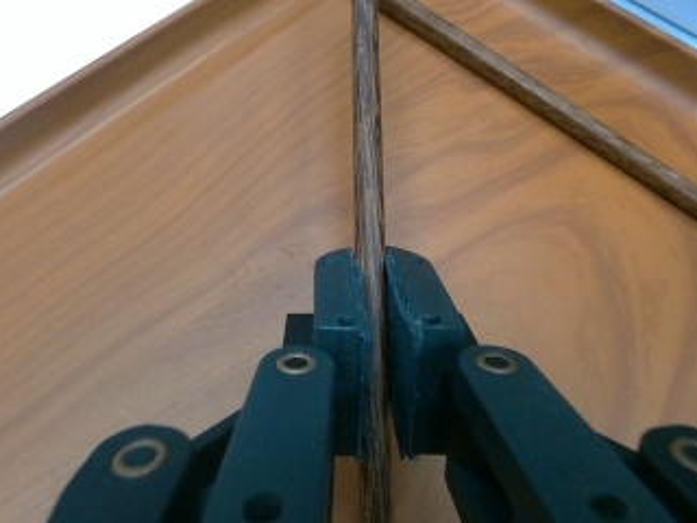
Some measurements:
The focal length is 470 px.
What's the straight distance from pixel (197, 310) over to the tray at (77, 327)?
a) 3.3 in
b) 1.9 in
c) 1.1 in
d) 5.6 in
c
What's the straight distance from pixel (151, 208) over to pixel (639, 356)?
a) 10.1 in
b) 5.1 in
b
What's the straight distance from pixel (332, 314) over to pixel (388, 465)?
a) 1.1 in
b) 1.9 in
a
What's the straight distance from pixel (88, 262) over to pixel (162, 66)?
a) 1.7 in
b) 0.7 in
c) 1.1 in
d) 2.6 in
d
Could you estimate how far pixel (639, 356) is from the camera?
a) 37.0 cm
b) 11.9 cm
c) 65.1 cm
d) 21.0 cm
b
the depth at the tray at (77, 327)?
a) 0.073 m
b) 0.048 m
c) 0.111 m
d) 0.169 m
c
